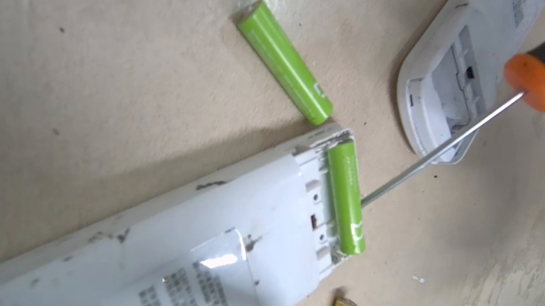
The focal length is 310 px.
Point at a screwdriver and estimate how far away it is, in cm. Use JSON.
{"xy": [537, 81], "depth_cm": 9.0}
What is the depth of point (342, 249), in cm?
12.0
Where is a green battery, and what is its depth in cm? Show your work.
Position in the image: (345, 197)
Edges: (340, 143), (351, 255)
Size in pixels = sqrt((351 - 340)**2 + (255 - 143)**2) = 113 px
Real size ~ 4.1 cm
Distance = focal length * real size / size in pixels = 310 * 4.1 / 113 = 11.2 cm
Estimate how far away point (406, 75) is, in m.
0.14
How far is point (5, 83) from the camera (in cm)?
6.9
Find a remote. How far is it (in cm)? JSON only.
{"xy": [129, 286], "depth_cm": 7.5}
